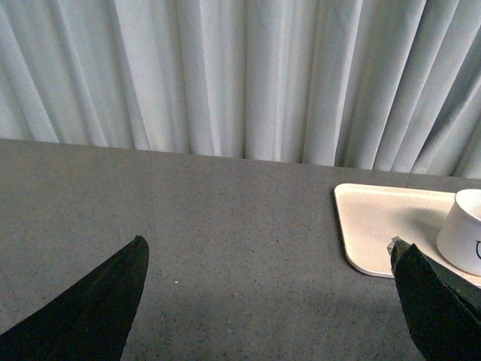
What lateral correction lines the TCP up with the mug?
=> Centering the tool tip on the mug calls for a sideways translation of 27.6 centimeters right.
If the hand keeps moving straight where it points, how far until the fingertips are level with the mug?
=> The forward offset of the mug from the gripper's fingertips along the gripper's axis is 22.1 centimeters.
